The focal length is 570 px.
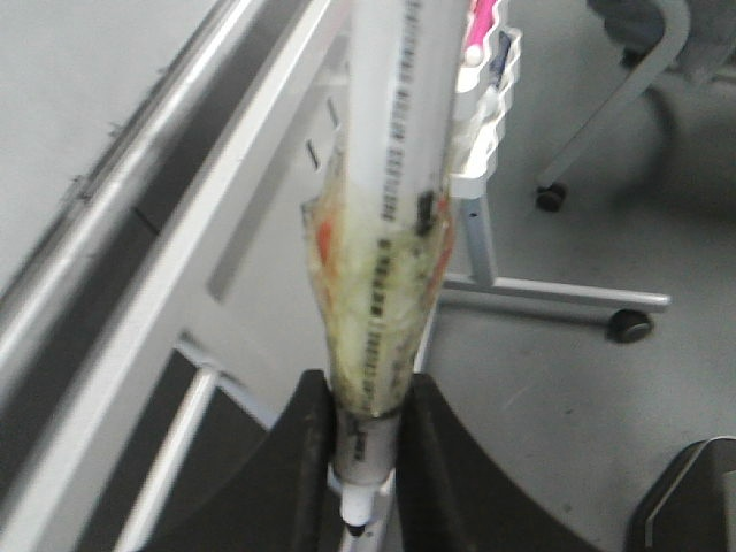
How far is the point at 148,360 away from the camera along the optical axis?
0.224 m

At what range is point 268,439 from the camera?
3.38 inches

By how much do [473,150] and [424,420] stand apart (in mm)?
418

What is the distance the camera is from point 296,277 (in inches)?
13.80

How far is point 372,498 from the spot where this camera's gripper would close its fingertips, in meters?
0.019

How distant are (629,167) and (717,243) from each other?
0.231 m

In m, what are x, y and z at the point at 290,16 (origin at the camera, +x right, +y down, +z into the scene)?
(-0.044, -0.132, 0.318)

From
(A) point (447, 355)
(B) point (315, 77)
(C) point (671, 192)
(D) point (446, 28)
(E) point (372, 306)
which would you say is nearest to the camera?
(D) point (446, 28)

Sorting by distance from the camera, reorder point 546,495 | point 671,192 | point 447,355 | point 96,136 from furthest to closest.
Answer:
point 671,192 → point 447,355 → point 546,495 → point 96,136

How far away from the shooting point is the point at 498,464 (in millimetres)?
889

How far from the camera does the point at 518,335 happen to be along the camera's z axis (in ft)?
3.299

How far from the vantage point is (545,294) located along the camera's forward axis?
0.986 meters

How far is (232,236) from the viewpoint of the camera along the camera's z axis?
28.0 cm

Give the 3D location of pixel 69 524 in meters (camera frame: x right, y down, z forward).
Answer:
(-0.102, 0.093, 0.196)

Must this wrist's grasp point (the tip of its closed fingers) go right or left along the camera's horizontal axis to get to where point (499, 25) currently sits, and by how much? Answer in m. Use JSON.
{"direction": "right", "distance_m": 0.102}

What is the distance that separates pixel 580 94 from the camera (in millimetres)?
1325

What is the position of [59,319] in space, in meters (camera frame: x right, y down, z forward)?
(-0.101, 0.021, 0.186)

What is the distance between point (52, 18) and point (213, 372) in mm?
161

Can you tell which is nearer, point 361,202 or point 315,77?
point 361,202

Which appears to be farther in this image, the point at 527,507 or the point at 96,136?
the point at 96,136

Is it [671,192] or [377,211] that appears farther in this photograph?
[671,192]

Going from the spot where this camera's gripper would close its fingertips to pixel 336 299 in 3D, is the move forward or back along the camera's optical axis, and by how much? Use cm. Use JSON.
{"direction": "back", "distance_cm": 2.3}

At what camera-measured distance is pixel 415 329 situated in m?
0.095

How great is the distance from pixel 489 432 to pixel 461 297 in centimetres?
25.8

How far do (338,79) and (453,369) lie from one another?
0.704 m

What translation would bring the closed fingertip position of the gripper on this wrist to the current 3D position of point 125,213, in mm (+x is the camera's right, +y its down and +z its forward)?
(-88, -47, 91)

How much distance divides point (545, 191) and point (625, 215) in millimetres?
154
